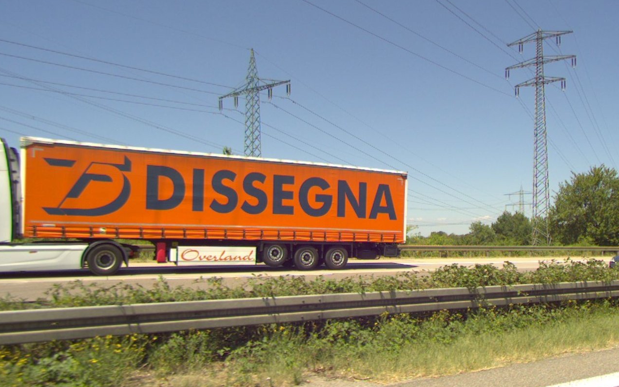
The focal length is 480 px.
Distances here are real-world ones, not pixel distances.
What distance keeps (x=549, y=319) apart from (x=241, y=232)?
12499mm

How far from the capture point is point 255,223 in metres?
18.0

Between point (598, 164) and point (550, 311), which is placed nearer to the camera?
point (550, 311)

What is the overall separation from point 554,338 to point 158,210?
13560mm

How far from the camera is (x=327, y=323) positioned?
19.8 feet

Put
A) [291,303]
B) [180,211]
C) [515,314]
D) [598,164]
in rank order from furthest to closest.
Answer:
1. [598,164]
2. [180,211]
3. [515,314]
4. [291,303]

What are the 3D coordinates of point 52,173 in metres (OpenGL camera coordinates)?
(-7.71, 0.55, -15.67)

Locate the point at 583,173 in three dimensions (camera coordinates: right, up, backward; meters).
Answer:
(25.96, 1.88, -43.07)

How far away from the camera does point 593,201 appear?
42081 mm

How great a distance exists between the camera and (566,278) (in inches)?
306

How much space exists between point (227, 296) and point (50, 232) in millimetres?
11860

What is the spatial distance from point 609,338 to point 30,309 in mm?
7095

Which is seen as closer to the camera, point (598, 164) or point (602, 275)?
point (602, 275)

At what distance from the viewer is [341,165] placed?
63.5 feet

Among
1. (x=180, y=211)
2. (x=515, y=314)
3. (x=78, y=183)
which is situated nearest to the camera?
(x=515, y=314)

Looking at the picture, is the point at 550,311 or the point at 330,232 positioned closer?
the point at 550,311

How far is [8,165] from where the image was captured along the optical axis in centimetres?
1525

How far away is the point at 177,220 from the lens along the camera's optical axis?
668 inches

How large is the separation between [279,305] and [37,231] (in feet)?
40.3

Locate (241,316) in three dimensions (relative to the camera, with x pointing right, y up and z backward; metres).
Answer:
(-0.77, -1.35, -5.55)

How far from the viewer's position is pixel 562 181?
46385 millimetres

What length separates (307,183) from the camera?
61.7 ft

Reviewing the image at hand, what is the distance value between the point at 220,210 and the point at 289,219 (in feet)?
8.56
